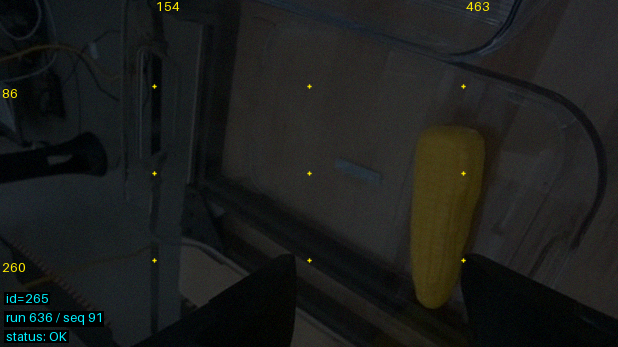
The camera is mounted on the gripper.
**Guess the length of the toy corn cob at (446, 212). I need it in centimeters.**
12.1

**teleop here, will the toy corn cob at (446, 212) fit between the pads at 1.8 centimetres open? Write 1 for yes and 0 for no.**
0

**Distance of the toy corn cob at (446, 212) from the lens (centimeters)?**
23.3

